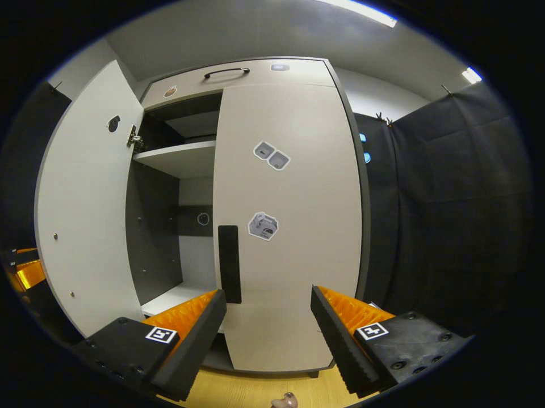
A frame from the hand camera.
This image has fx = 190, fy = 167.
Input: Identify the one closer to the camera: pixel column 150, row 205 or pixel column 196, row 289.
Output: Pixel column 150, row 205 is in front.
Input: Identify the one closer to the camera: pixel column 301, row 96 or pixel column 202, row 209.
Output: Pixel column 301, row 96 is in front.
Input: Identify the one closer to the camera: pixel column 384, row 173 or pixel column 354, row 169.
Output: Pixel column 354, row 169 is in front.
